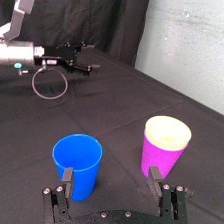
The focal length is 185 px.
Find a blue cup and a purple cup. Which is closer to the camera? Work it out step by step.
Blue cup: at (78, 163), depth ≈ 28.7 cm
Purple cup: at (162, 159), depth ≈ 26.0 cm
Depths: 26.0 < 28.7
Closer to the camera: purple cup
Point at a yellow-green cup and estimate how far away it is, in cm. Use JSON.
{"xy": [167, 132], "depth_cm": 26.5}
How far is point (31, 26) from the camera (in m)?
0.764
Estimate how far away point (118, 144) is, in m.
0.368
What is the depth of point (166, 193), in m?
0.147
